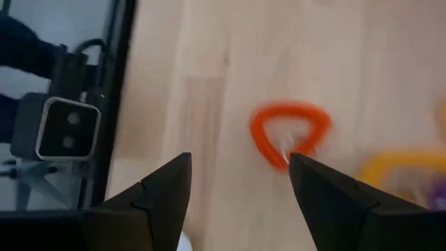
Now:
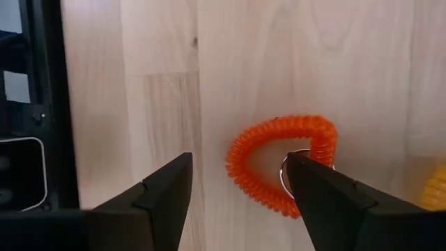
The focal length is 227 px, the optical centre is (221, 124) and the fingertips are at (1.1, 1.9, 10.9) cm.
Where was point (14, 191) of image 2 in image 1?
[76, 141]
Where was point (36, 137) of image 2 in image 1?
[97, 108]
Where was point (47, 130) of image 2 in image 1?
[102, 108]
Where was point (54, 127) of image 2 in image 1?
[107, 107]
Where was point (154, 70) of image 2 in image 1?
[194, 73]
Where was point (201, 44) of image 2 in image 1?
[230, 61]
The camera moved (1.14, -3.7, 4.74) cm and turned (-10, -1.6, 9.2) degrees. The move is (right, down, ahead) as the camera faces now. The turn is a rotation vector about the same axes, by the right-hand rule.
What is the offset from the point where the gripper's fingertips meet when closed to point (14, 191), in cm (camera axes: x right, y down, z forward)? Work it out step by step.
In image 1: (76, 141)
Lens distortion: small
With the camera's turn undone = (76, 141) rotated by (10, 1.6, -9.2) degrees = (87, 123)
Parallax in x = 87 - 14 = 73 px
Pixels from centre = 87 - 221 = -134 px
Depth = (focal length * move right - pixels from centre * move ahead) / parallax = (227 * 1.14 - (-134) * 4.74) / 73 = (258.78 - (-635.16)) / 73 = 893.94 / 73 = 12.2 cm
Right of the camera = (x - centre x) * depth / focal length = (14 - 221) * 12.2 / 227 = -11.1 cm
Down from the camera = (y - centre y) * depth / focal length = (191 - 124) * 12.2 / 227 = 3.6 cm
From the fingertips = (right, down, depth) - fingertips = (-11.1, 3.6, 12.2) - (1.1, 1.9, 10.9) = (-12.2, 1.7, 1.3) cm
Would closing now pinch that exact spot? no
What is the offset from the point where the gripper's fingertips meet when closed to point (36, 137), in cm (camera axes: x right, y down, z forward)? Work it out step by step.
In image 1: (97, 108)
Lens distortion: small
With the camera's turn undone = (97, 108) rotated by (10, 1.6, -9.2) degrees = (99, 88)
Parallax in x = 99 - 36 = 63 px
Pixels from centre = 99 - 221 = -122 px
Depth = (focal length * move right - pixels from centre * move ahead) / parallax = (227 * 1.14 - (-122) * 4.74) / 63 = (258.78 - (-578.28)) / 63 = 837.06 / 63 = 13.3 cm
Right of the camera ~ -11.0 cm
Down from the camera ~ 0.8 cm
From the fingertips = (right, down, depth) - fingertips = (-11.0, 0.8, 13.3) - (1.1, 1.9, 10.9) = (-12.1, -1.1, 2.4) cm
Would closing now pinch that exact spot? no
